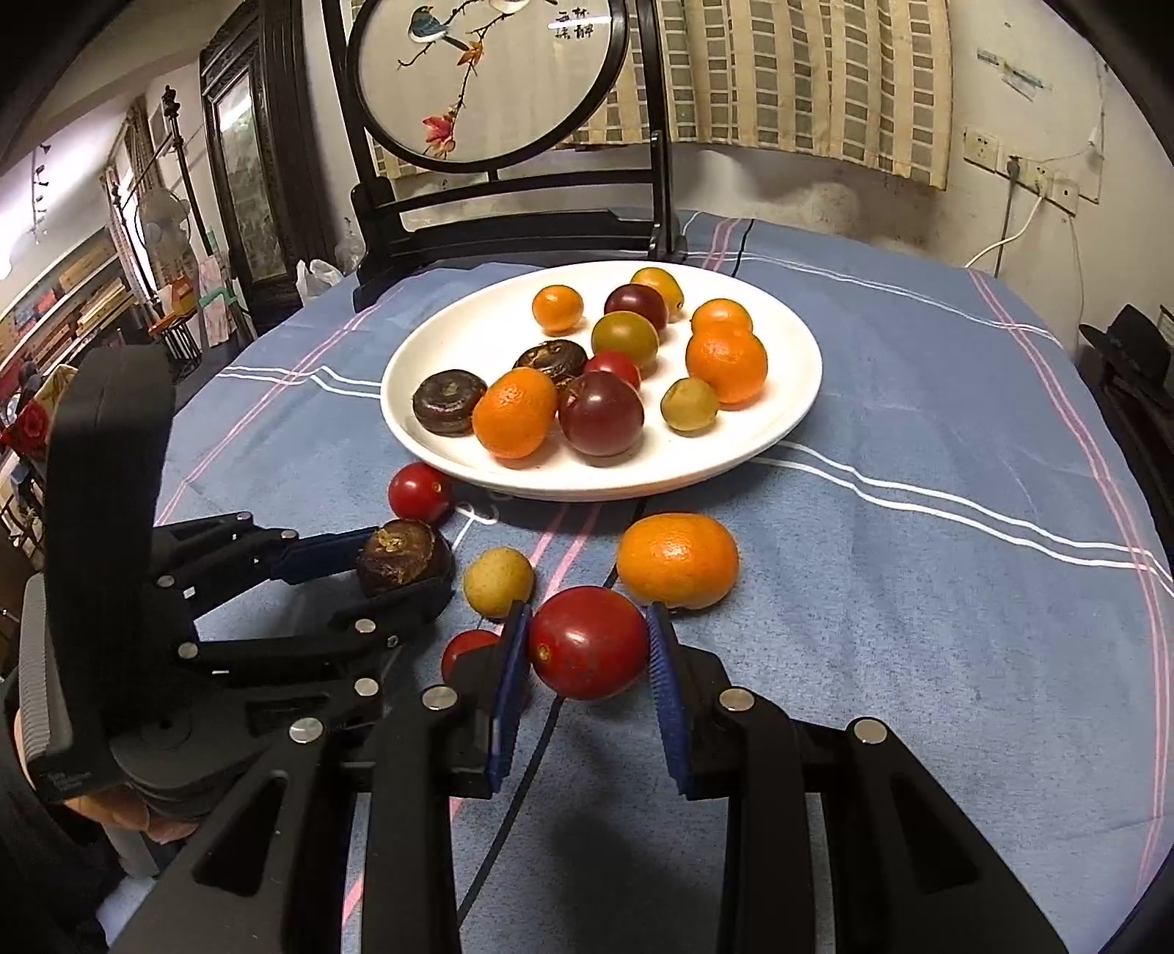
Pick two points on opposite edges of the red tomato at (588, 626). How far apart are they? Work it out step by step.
Real size ≈ 3.0 cm
Opposite edges: (588, 585), (588, 700)
Size in pixels = 700 − 585 = 115 px
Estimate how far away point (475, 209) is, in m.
1.077
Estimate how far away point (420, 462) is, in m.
0.197
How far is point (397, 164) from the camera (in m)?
0.944
